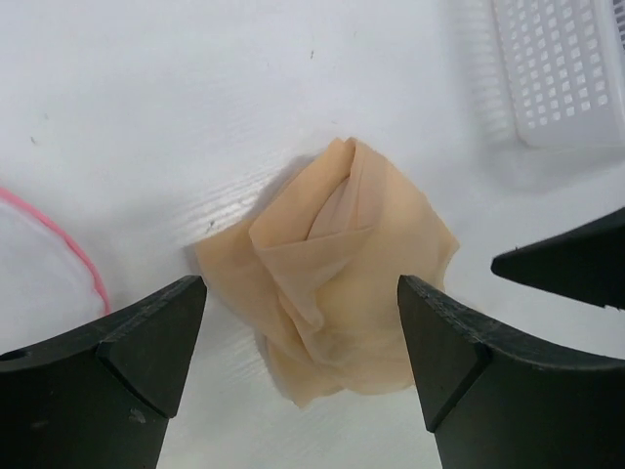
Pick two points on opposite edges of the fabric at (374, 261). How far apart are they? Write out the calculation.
Actual span ≈ 13.3 cm
Opposite edges: (267, 340), (436, 216)
Span in the image = √((436 - 267)² + (340 - 216)²) = 210 px
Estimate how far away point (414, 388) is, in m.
0.298
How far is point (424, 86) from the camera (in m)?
0.321
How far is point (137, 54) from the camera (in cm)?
21.7
